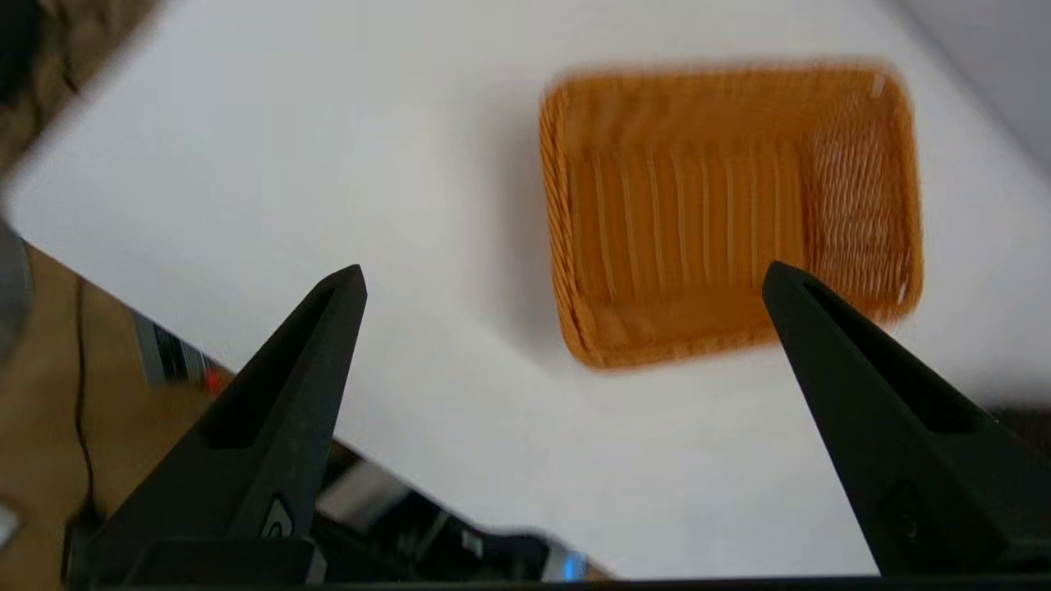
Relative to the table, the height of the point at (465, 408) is 0.000m.
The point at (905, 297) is 0.080m above the table.
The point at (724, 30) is 0.000m above the table.
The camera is 0.407m above the table.
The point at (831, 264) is 0.027m above the table.
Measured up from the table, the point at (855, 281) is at 0.045m.
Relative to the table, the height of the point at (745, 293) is 0.019m.
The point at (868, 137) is 0.068m above the table.
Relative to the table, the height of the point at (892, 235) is 0.076m.
